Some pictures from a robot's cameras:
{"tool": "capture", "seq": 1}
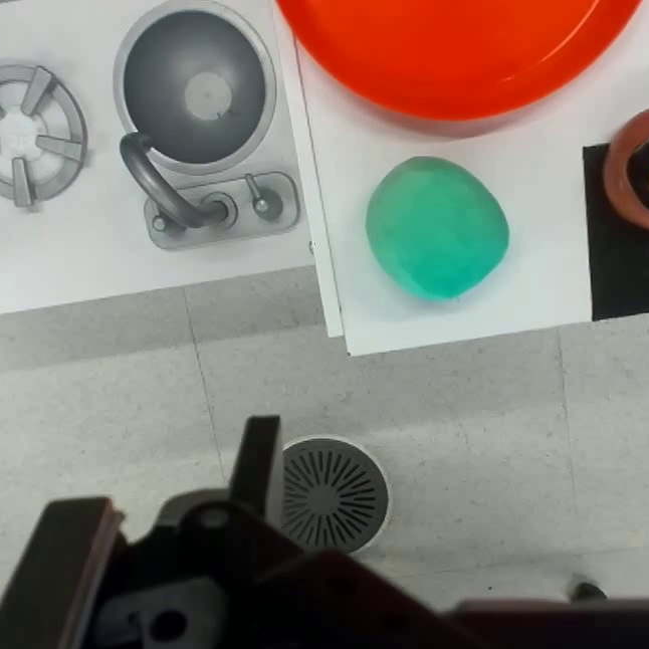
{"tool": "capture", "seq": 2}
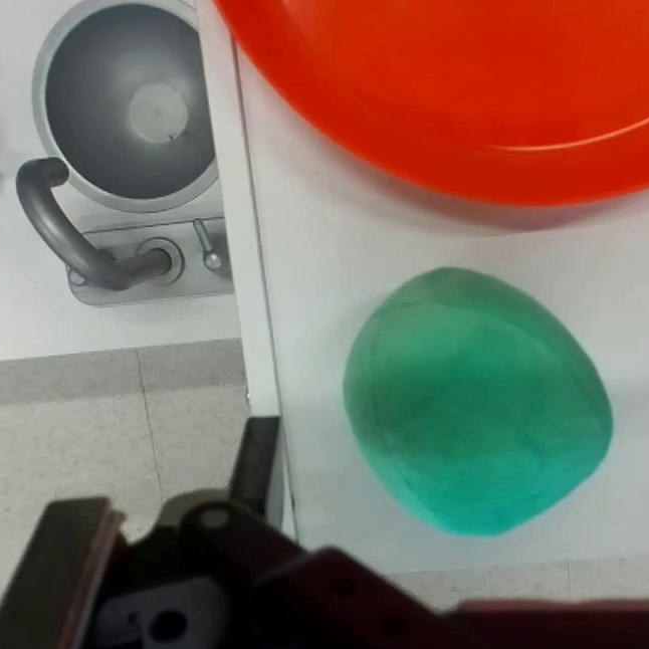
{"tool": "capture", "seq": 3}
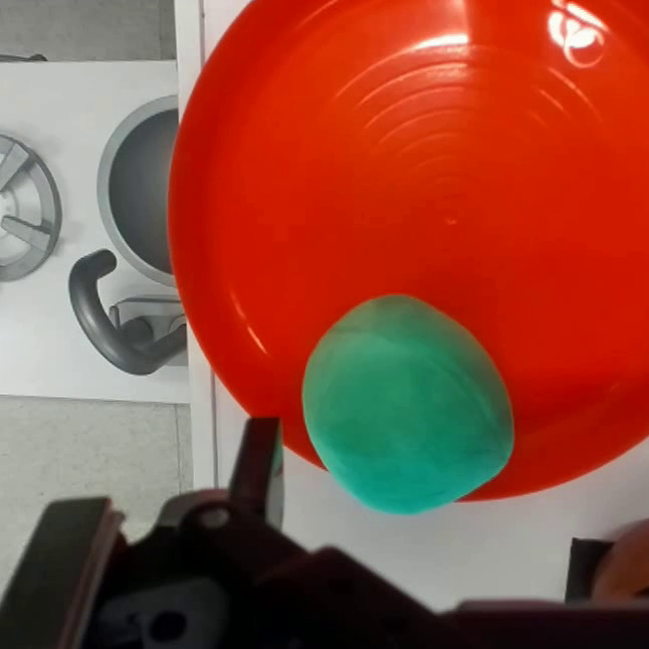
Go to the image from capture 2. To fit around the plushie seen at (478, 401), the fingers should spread 0.057 meters.
